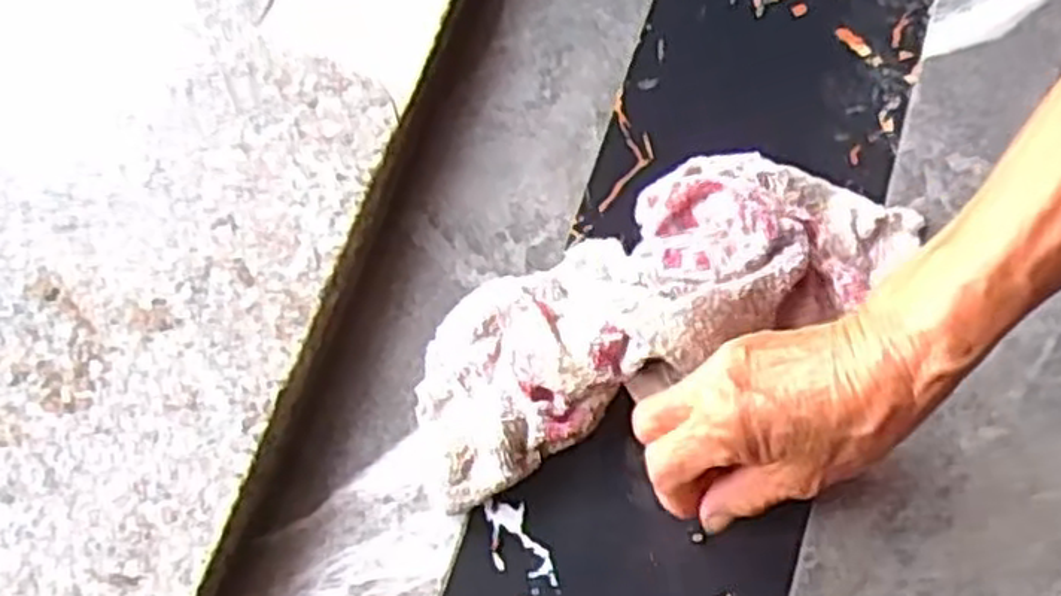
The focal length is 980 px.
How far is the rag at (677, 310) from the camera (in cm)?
46.1
